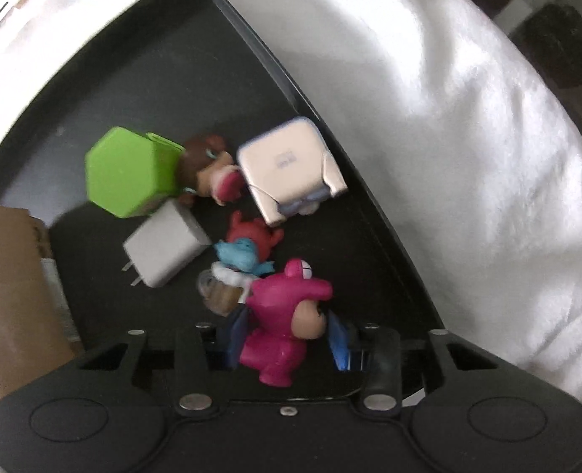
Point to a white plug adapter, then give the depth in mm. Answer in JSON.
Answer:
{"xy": [163, 249], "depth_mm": 171}

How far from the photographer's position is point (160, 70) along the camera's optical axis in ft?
0.676

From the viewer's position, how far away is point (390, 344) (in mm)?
83

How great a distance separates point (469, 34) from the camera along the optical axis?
6.11 inches

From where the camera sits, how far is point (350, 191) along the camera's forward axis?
0.550 ft

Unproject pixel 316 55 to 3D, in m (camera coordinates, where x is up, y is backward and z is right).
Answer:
(0.117, -0.177, 0.017)

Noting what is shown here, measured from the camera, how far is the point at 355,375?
16.0 centimetres

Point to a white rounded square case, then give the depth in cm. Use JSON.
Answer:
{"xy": [290, 166], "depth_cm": 14.0}

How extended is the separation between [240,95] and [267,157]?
0.254ft

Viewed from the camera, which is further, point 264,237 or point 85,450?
point 264,237

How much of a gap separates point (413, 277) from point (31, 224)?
27.5 cm

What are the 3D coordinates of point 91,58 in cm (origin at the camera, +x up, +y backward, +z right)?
(16.1, -20.6, -18.0)

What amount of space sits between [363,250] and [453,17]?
17.9 centimetres

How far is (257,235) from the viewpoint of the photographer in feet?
0.555

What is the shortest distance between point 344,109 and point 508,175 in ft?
0.347

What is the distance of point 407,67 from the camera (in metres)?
0.159

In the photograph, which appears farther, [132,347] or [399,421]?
[132,347]

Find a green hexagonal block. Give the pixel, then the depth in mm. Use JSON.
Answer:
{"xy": [127, 172], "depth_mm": 146}

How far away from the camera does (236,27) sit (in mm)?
196

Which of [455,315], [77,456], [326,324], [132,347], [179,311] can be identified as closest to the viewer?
[77,456]
